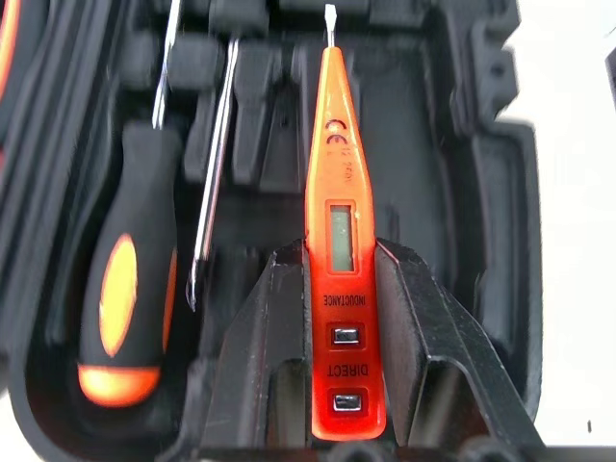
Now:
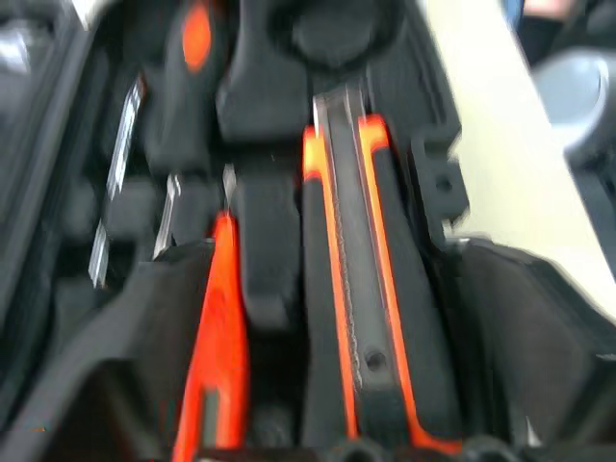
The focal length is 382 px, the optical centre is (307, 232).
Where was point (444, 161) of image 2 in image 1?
[499, 49]
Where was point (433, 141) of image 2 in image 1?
[493, 30]
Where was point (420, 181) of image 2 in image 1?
[476, 65]
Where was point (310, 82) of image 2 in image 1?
out of view
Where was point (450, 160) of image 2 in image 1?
[504, 48]
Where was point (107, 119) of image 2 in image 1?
out of view
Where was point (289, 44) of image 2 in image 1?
out of view
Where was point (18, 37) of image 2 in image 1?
out of view
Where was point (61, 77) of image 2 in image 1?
out of view
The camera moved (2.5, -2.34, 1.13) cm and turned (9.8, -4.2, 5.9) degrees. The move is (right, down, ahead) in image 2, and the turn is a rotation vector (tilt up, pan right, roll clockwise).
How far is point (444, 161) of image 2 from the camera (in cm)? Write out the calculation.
In image 1: (499, 49)
Lens distortion: small
Corrected for the turn = (499, 49) rotated by (-9.8, 4.2, -5.9) degrees = (504, 100)
Shift in y = 100 - 161 = -61 px
Pixels from centre = 100 - 232 = -132 px
Depth = (focal length · move down - pixels from centre · move ahead) / shift = (382 · (-2.34) - (-132) · 1.13) / (-61) = (-893.88 - (-149.16)) / (-61) = -744.72 / (-61) = 12.2 cm
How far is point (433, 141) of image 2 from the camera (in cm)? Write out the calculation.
In image 1: (493, 30)
Lens distortion: small
Corrected for the turn = (493, 30) rotated by (-9.8, 4.2, -5.9) degrees = (495, 84)
Shift in x = 495 - 433 = 62 px
Pixels from centre = 495 - 307 = 188 px
Depth = (focal length · move right - pixels from centre · move ahead) / shift = (382 · 2.5 - 188 · 1.13) / 62 = (955 - 212.44) / 62 = 742.56 / 62 = 12.0 cm
